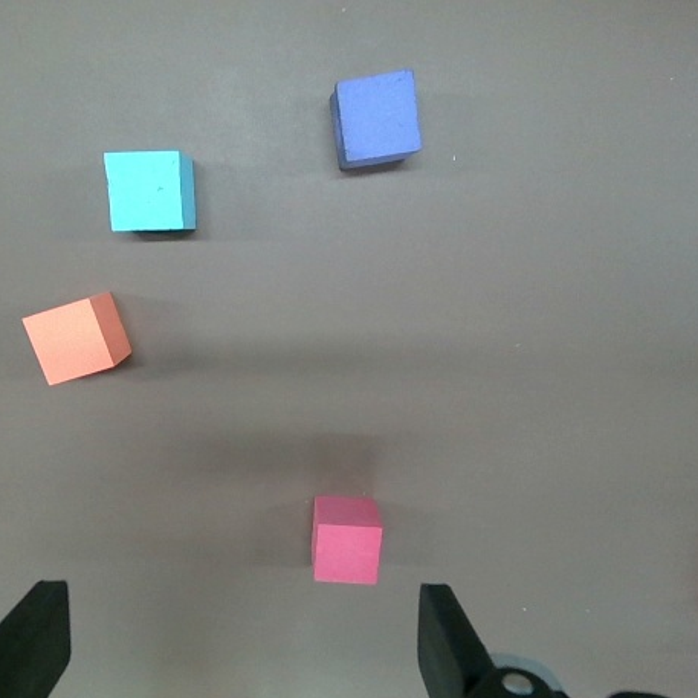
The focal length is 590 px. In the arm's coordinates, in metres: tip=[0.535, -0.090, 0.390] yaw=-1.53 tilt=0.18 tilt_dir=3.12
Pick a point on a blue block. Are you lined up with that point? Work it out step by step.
Blue block: at (373, 107)
Going straight down, the gripper lands at: (276, 325)
Error right in the picture ≈ 0.078 m
Error up in the picture ≈ 0.176 m
Picture right, in the arm's axes = (cos(yaw), sin(yaw)) = (cos(-1.53), sin(-1.53)) = (0.041, -0.999)
Picture up, in the arm's axes = (-sin(yaw), cos(yaw)) = (0.999, 0.041)
Move = error right × picture right + error up × picture up = 0.078 × (0.041, -0.999) + 0.176 × (0.999, 0.041) = (0.179, -0.071) m
Goal = tip + move = (0.535, -0.090) + (0.179, -0.071) = (0.714, -0.161) m
Length of the move = √(0.179² + (-0.071)²) = 0.193 m
Lined up (within 0.02 m)? 0.193 ≥ 0.02, so no
